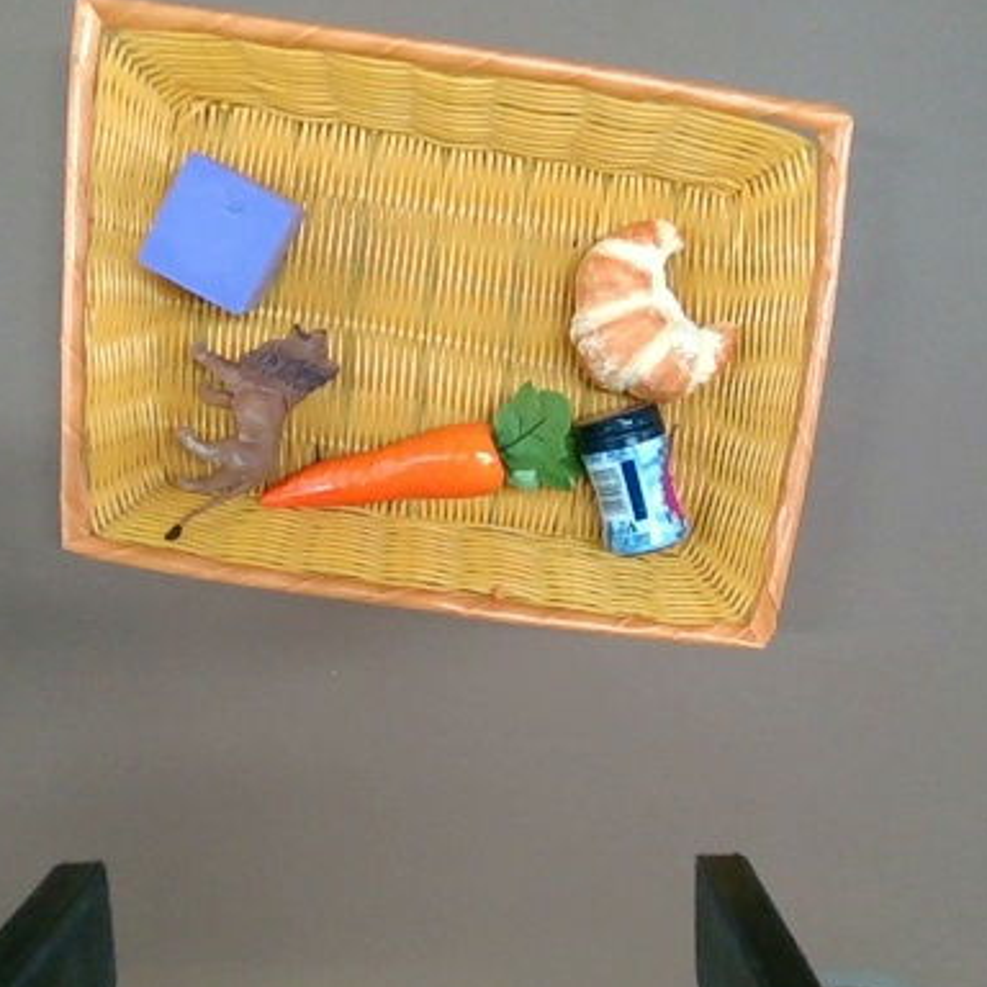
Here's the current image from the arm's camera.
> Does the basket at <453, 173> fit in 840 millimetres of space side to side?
Yes.
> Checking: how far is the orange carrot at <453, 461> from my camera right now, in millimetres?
Approx. 555 millimetres.
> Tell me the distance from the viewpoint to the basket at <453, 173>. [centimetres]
Approx. 55.9 centimetres.
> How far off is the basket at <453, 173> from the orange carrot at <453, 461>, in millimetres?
Approx. 162 millimetres.
